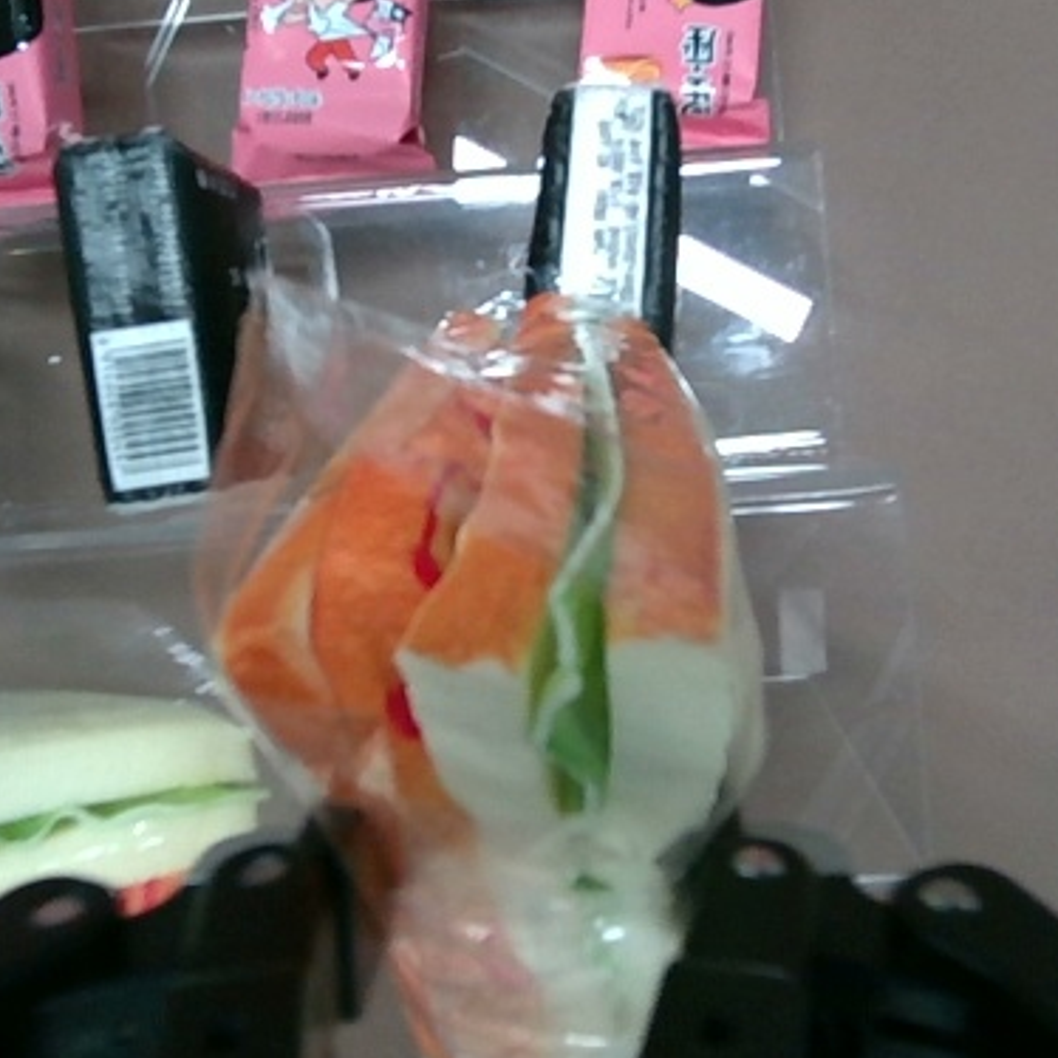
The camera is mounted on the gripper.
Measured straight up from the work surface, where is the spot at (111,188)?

around 5.7 in

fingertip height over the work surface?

around 7.9 in

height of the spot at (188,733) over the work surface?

around 6.3 in

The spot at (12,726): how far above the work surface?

around 7.0 in

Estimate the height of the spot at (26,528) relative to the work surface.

around 0.0 in

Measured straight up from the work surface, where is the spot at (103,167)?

around 5.7 in

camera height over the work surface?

around 14.1 in

